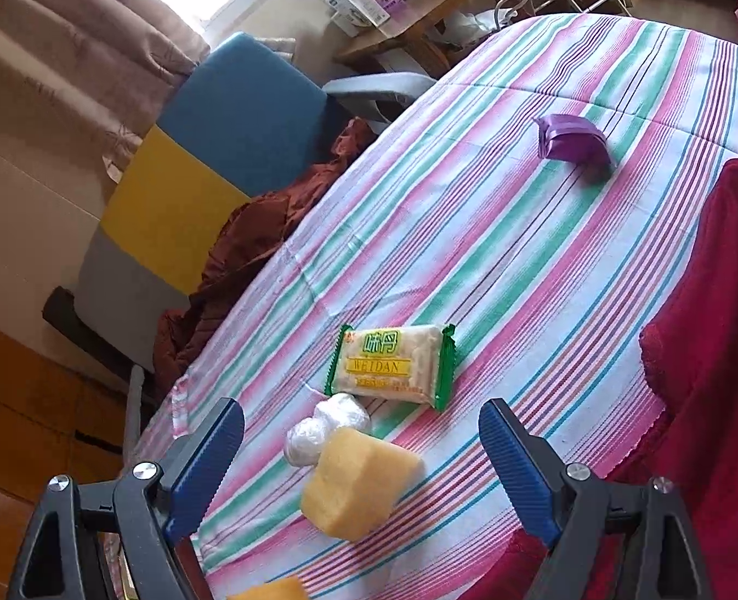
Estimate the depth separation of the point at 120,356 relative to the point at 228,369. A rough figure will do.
Close to 65 cm.
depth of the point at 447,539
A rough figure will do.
Roughly 16 cm.
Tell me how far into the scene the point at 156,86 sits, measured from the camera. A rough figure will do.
It's 77 cm away.
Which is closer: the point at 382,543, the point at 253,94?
The point at 382,543 sits closer.
